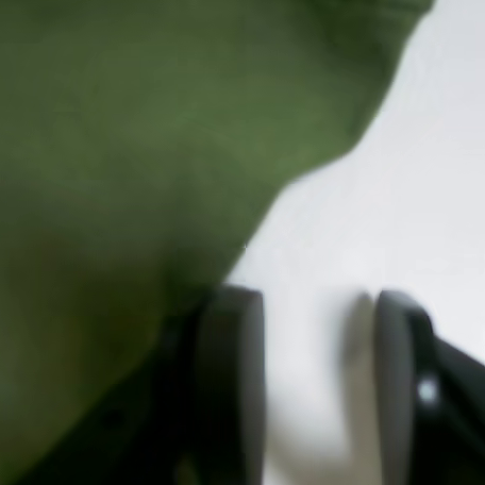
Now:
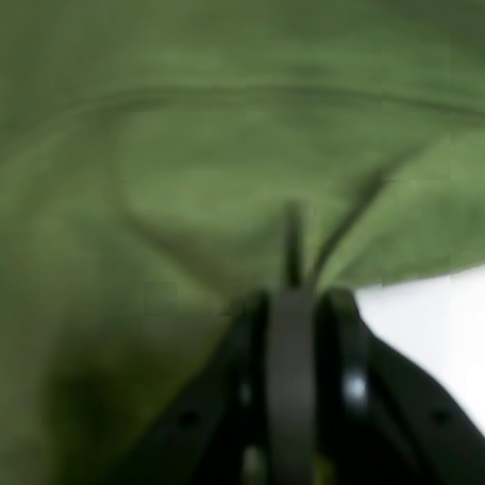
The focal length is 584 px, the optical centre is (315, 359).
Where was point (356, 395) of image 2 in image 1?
on the gripper
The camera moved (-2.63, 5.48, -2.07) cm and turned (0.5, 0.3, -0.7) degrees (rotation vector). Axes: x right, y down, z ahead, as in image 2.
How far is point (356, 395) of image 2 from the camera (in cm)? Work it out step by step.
Match in image 1: it moves with the camera, so can't triangulate
Estimated depth ~ 8.8 cm
